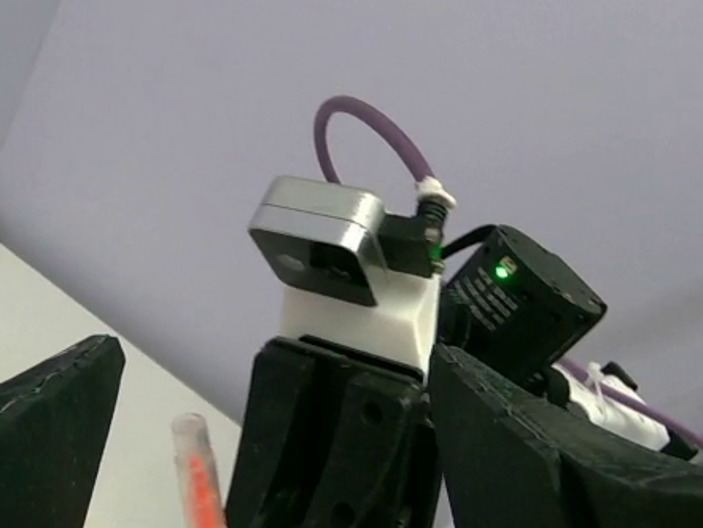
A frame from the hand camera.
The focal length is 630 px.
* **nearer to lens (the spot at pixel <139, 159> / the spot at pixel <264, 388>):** The spot at pixel <264, 388>.
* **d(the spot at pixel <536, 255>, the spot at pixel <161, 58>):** 67.1 centimetres.
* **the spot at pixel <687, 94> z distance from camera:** 69.2 centimetres.
